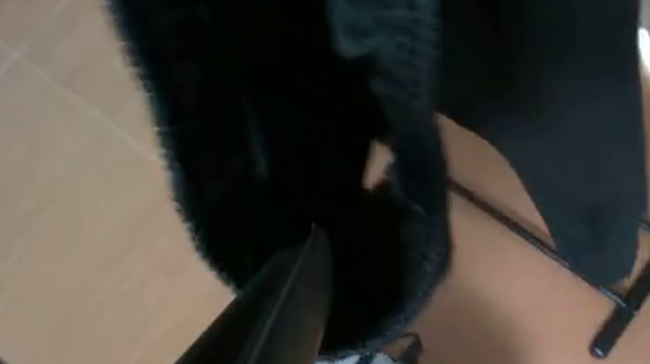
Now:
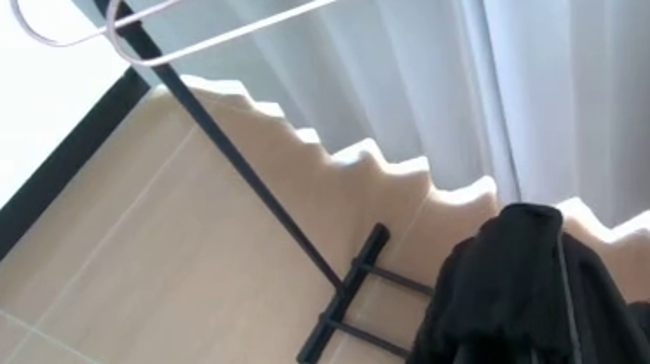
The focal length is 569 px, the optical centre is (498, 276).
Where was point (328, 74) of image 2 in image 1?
out of view
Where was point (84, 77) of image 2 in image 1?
out of view
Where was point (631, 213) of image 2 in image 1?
out of view
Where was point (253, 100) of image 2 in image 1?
out of view
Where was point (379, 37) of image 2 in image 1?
out of view
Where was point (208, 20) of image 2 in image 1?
out of view
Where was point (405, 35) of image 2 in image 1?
out of view
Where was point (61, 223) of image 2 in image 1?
out of view
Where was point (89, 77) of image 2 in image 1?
out of view
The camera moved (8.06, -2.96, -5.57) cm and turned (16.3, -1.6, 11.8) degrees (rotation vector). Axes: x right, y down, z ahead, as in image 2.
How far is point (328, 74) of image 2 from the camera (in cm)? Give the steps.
Match in image 1: out of view, so can't triangulate
Depth ~ 138.6 cm
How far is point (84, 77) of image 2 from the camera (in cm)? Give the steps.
Match in image 1: out of view, so can't triangulate
Depth ~ 167.0 cm
